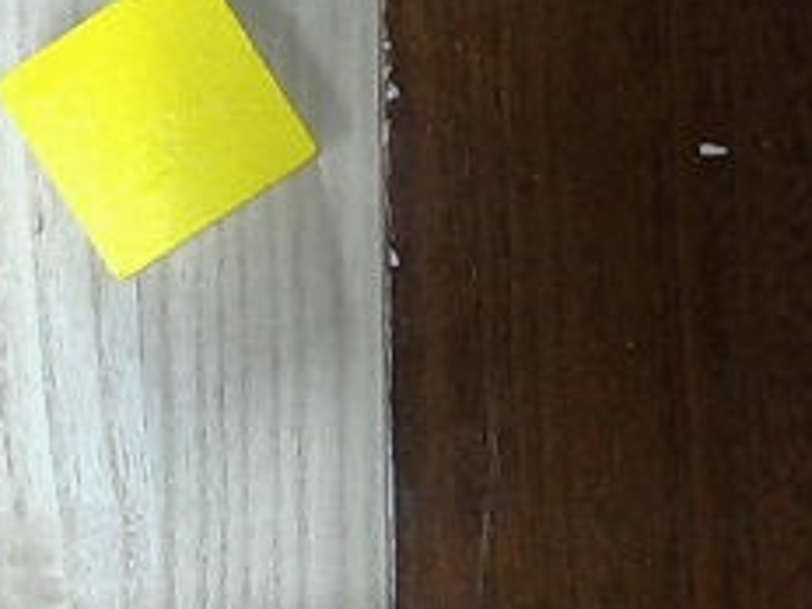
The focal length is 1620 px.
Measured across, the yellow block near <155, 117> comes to 2 inches.
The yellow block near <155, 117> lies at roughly 13 inches from the camera.
